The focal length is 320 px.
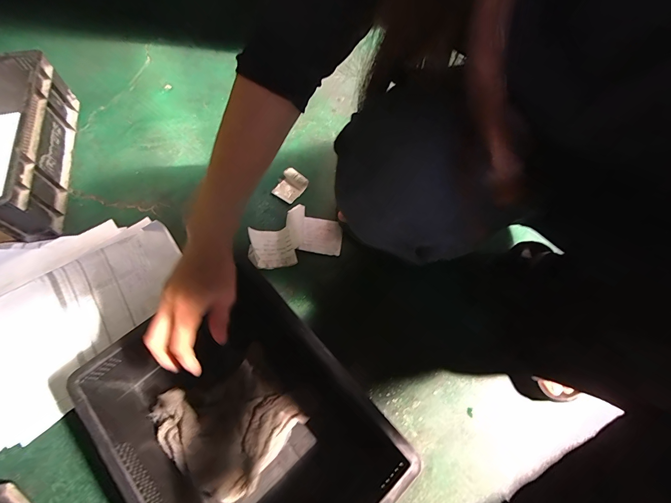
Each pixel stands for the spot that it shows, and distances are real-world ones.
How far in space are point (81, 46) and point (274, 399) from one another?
1.025 m

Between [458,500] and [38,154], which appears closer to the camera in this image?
[458,500]

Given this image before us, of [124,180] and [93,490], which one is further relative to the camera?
[124,180]

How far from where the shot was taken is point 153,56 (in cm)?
77.6

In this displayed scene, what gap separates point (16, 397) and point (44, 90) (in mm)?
510

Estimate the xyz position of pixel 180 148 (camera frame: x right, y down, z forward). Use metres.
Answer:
(-0.315, -0.208, 0.655)

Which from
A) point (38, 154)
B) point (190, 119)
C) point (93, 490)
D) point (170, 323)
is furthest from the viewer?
point (190, 119)

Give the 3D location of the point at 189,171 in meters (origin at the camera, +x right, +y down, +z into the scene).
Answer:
(-0.286, -0.156, 0.630)

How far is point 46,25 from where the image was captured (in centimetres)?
125.5

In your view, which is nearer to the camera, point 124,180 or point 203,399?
point 203,399

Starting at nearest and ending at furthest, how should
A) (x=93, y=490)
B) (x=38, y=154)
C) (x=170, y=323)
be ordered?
(x=170, y=323) < (x=93, y=490) < (x=38, y=154)

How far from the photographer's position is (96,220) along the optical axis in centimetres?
56.7

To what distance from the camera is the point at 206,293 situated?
31.9 centimetres

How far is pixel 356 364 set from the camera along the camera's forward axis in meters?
0.502

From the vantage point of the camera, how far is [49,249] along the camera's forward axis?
53.7 cm

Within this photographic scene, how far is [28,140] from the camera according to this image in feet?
1.699

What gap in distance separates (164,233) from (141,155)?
0.205m

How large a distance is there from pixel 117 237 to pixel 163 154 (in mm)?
194

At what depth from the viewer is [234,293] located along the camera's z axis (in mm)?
339

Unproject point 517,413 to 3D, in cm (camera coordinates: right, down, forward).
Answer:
(27.2, 24.2, 47.9)

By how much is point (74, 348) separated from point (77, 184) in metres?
0.304

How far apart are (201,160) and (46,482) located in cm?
54.5

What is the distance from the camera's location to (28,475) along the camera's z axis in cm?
42.1
